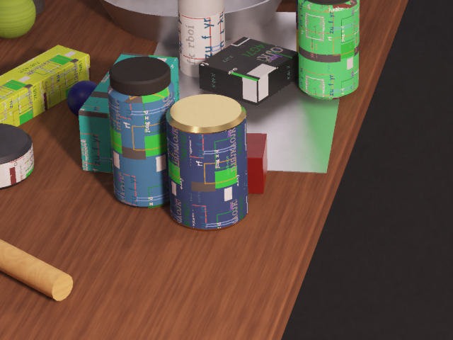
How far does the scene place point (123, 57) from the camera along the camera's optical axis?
1.873m

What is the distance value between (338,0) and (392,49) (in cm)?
206.5

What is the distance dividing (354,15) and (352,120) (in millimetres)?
108

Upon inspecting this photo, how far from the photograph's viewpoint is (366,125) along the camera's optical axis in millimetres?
3615

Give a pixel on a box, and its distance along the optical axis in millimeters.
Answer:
[249, 71], 1921 millimeters

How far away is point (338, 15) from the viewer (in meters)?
1.872

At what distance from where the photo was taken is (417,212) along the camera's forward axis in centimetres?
331.1

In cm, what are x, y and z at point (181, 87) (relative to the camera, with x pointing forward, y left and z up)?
(196.0, 4.8, 8.9)

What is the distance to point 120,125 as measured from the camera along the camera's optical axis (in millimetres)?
1694

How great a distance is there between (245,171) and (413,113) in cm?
199.7

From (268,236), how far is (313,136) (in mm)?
199

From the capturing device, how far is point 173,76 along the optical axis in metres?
1.861

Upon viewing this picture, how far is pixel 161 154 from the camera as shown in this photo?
5.603 ft

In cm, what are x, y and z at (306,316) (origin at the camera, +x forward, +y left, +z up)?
(302.4, -13.4, -24.4)

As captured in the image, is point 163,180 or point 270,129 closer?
point 163,180

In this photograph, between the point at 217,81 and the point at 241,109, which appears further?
the point at 217,81

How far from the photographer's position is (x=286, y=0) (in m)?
2.157
